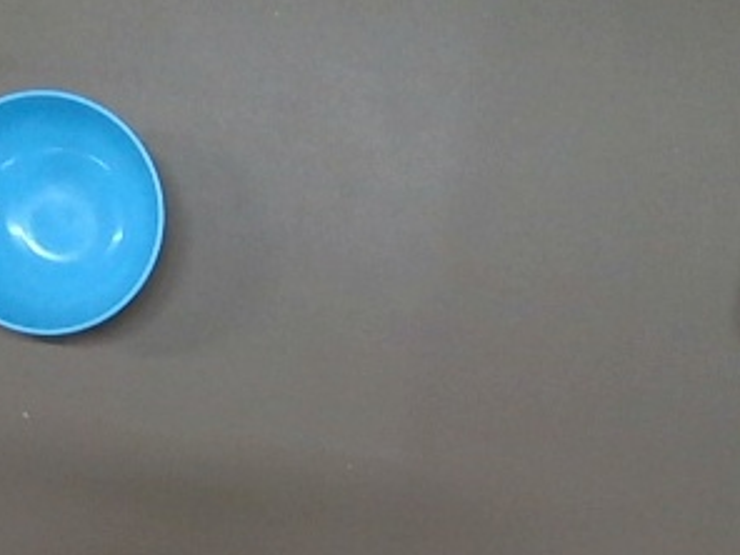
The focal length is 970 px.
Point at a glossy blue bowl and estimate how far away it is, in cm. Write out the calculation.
Position in the image: (48, 213)
Endpoints: (45, 91), (45, 333)
Size in pixels = 333 - 91 = 242 px
Physical size ≈ 13.8 cm
Depth = focal length * physical size / size in pixels = 970 * 13.8 / 242 = 55.3 cm
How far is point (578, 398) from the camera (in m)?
0.599
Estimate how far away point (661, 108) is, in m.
0.571
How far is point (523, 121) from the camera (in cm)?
57.4
